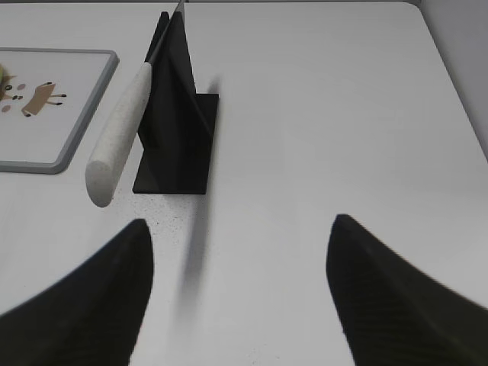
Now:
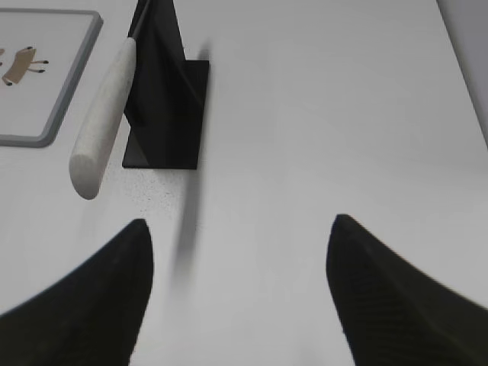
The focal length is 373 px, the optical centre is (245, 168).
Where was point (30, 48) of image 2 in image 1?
[49, 83]
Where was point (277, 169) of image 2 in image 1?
[286, 194]
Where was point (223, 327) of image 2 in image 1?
[231, 353]
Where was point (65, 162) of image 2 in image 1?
[77, 187]
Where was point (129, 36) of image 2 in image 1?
[145, 61]
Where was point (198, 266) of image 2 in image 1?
[206, 289]
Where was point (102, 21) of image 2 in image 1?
[118, 60]
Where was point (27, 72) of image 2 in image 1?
[46, 105]
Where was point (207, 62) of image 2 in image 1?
[216, 95]
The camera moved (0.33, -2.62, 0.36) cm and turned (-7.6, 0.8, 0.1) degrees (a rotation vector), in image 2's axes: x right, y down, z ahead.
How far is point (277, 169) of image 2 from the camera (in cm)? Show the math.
Same point in image 1: (286, 194)
Lens distortion: small
With the camera's turn undone = (286, 194) rotated by (7.6, -0.8, -0.1) degrees = (281, 144)
Shift in y = 144 − 169 = -25 px
Pixels from centre = 144 − 168 = -24 px
Depth = (focal length × move down − pixels from centre × move ahead) / shift = (373 × (-2.62) − (-24) × 0.36) / (-25) = (-977.26 − (-8.64)) / (-25) = -968.62 / (-25) = 38.7 cm
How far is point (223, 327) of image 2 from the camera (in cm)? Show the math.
Same point in image 1: (231, 353)
Lens distortion: small
With the camera's turn undone = (231, 353) rotated by (7.6, -0.8, -0.1) degrees = (227, 295)
Shift in y = 295 − 327 = -32 px
Pixels from centre = 295 − 168 = 127 px
Depth = (focal length × move down − pixels from centre × move ahead) / shift = (373 × (-2.62) − 127 × 0.36) / (-32) = (-977.26 − 45.72) / (-32) = -1022.98 / (-32) = 32.0 cm
